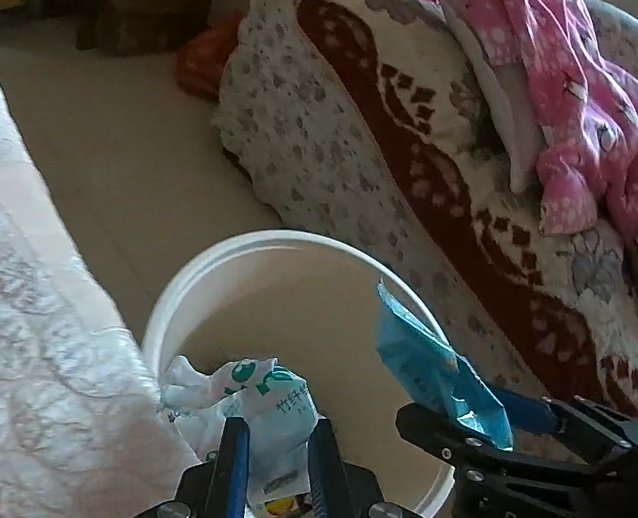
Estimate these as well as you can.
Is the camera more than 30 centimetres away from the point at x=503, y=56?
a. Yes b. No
a.
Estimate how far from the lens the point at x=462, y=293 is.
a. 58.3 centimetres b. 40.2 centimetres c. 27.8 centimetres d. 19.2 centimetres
a.
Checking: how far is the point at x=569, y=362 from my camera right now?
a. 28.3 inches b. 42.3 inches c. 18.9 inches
c.
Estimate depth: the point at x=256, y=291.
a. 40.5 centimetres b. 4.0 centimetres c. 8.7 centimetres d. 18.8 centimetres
a.
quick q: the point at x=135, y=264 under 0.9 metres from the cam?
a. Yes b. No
a.
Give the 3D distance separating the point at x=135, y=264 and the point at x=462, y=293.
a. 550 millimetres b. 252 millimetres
a.
